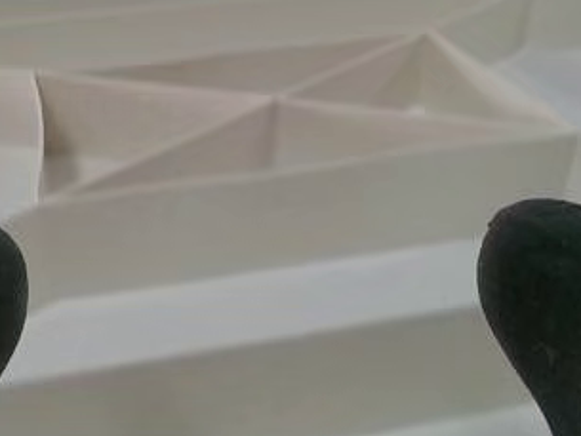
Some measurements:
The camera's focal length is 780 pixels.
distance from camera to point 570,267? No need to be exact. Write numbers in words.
Eighty-six millimetres
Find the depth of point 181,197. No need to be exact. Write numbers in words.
Two hundred twenty-three millimetres
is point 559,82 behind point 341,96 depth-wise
Yes
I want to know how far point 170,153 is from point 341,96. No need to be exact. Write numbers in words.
Eighty-three millimetres
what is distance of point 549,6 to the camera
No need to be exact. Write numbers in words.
Three hundred ninety-seven millimetres
